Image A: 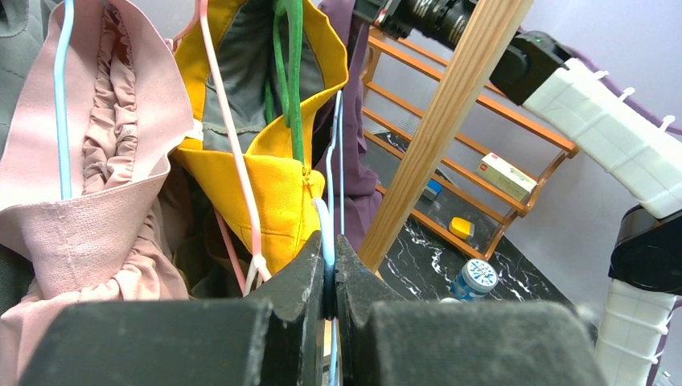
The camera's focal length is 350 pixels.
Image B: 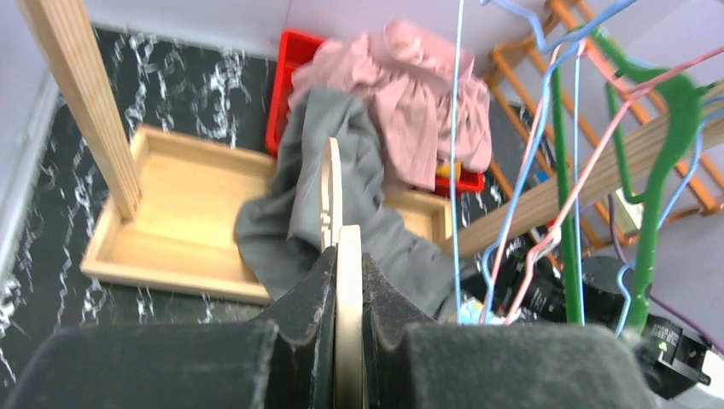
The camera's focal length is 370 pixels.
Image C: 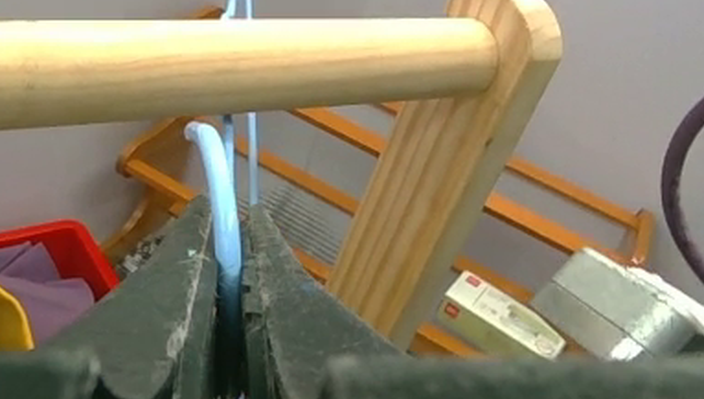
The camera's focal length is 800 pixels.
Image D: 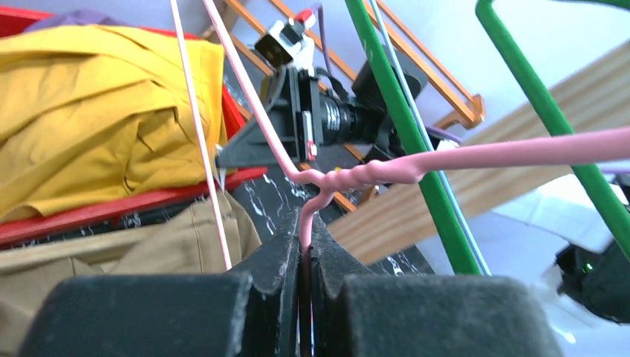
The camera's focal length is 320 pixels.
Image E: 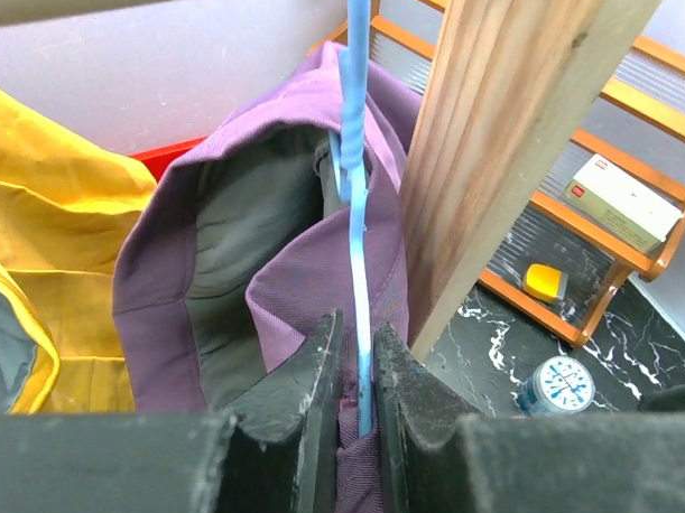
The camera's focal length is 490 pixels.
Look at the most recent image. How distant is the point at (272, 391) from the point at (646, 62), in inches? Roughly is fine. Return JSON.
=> {"answer_in": 22}
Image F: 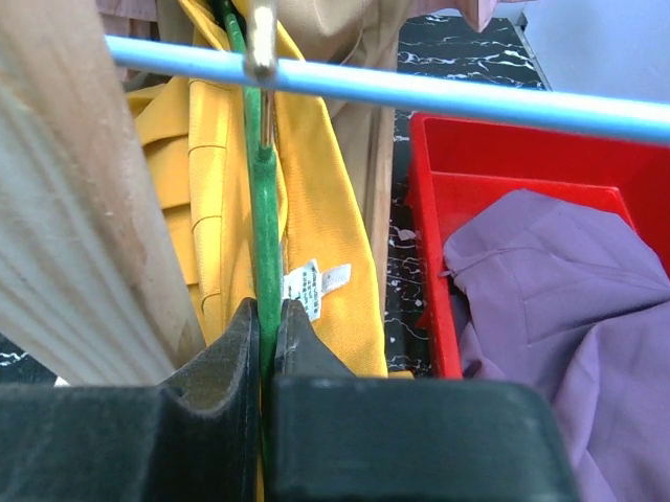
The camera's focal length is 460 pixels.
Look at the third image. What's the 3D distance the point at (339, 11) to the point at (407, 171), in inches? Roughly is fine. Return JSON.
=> {"answer_in": 27}
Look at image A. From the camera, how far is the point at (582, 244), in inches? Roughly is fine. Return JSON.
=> {"answer_in": 29}
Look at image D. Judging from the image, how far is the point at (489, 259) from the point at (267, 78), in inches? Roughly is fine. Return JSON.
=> {"answer_in": 26}
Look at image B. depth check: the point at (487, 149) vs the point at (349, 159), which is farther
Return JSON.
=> {"answer": "point at (487, 149)"}
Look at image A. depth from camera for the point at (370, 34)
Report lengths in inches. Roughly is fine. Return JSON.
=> {"answer_in": 30}
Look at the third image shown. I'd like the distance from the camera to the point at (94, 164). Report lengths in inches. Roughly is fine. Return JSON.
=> {"answer_in": 34}
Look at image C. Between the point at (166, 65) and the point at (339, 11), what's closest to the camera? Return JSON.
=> {"answer": "point at (166, 65)"}
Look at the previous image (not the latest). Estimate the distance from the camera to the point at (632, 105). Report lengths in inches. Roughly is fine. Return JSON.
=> {"answer_in": 17}
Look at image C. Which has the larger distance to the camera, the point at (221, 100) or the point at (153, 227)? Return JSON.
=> {"answer": "point at (153, 227)"}
